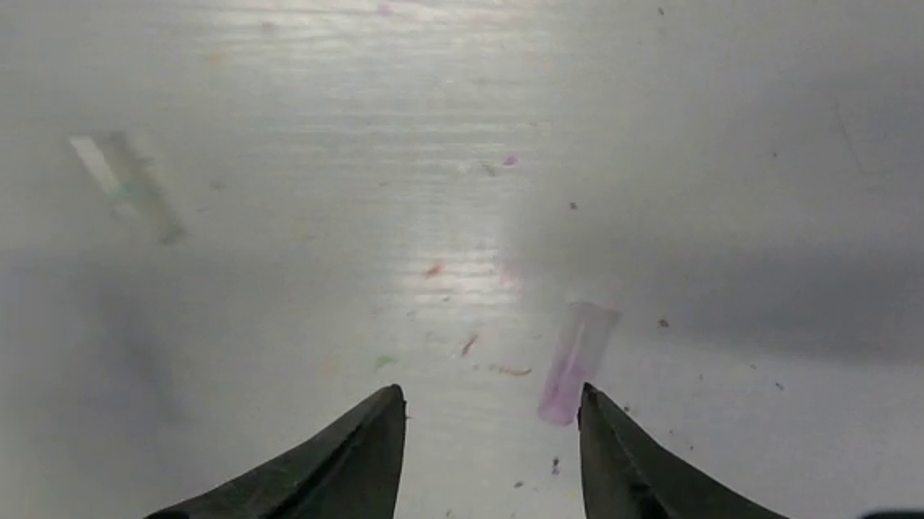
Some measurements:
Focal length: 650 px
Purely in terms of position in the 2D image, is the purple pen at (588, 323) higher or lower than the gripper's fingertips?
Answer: Higher
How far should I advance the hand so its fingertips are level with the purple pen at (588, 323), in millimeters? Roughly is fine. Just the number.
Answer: 48
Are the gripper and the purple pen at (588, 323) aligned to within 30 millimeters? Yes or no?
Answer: No
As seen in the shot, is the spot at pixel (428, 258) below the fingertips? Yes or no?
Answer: No
